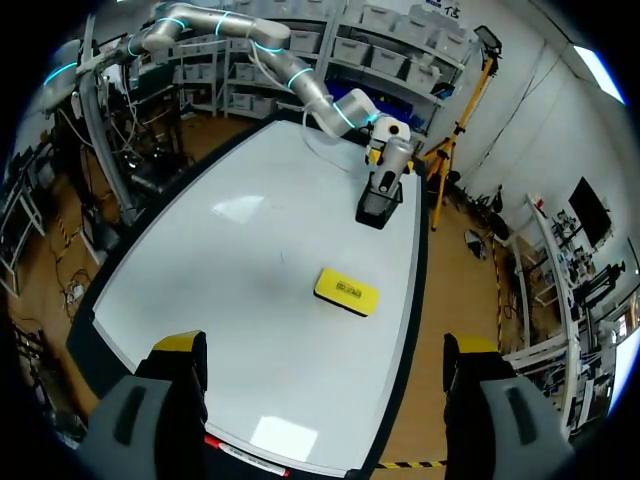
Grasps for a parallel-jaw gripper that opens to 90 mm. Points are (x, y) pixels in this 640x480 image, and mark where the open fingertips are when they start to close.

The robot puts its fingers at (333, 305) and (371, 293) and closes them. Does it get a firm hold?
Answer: No

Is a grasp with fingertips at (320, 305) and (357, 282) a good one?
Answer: Yes

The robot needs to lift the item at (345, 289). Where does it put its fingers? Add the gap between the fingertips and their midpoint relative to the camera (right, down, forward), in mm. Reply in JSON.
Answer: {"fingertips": [[339, 319], [355, 276]], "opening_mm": 89, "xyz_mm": [40, 93, 367]}

